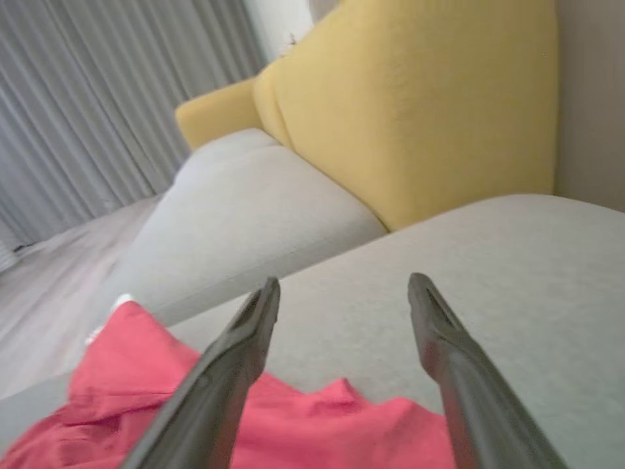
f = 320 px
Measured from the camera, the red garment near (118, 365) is 26 cm away.
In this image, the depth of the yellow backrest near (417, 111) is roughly 45 cm.
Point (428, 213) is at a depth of 51 cm.
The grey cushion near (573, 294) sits 22 cm from the camera.
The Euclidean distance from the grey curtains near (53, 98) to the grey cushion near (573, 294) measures 389 cm.
